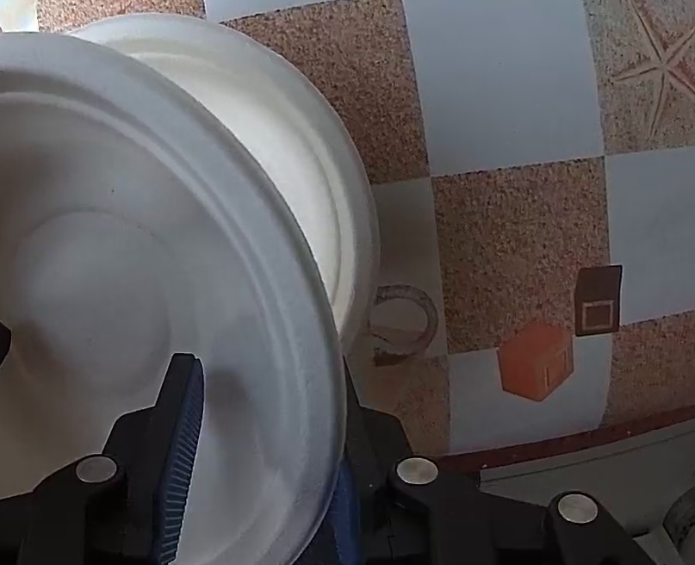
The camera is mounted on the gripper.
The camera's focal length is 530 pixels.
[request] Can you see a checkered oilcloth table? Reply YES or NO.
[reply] YES
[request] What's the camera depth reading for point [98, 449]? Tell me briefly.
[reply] Point [98, 449] lies at roughly 13.7 cm from the camera.
